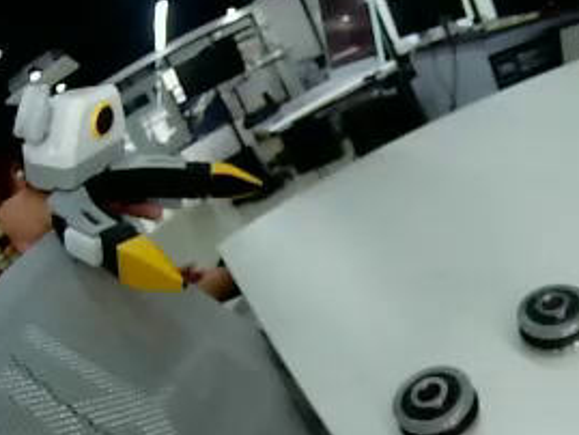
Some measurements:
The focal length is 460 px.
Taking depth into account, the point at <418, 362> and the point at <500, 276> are 90 millimeters apart.
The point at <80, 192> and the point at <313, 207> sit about 295 millimeters from each other.
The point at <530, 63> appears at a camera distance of 1911 millimeters.
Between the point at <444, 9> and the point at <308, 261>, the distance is 2531 millimeters.
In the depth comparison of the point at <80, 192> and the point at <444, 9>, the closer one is the point at <80, 192>.
